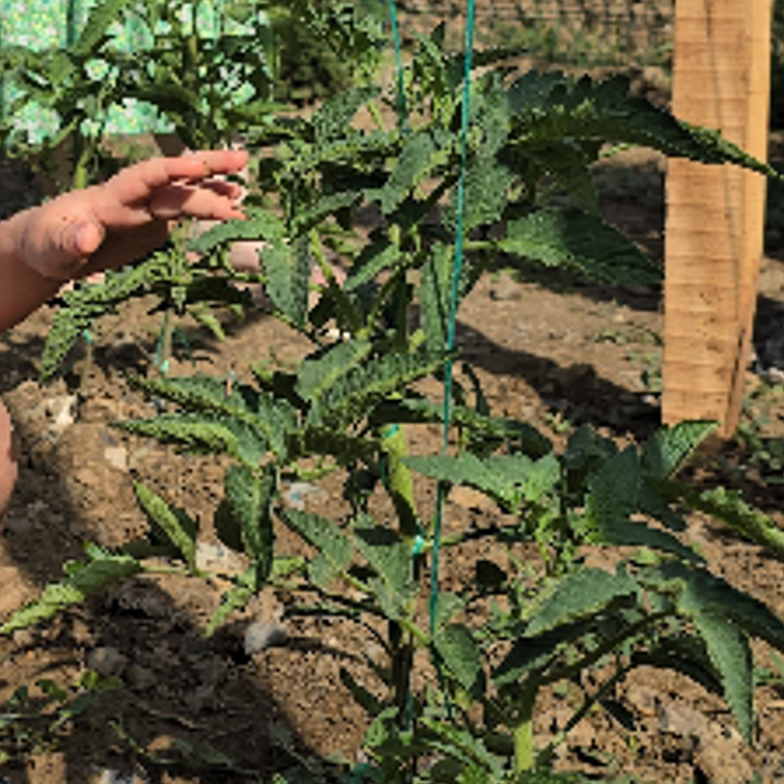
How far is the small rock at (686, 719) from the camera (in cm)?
210.0
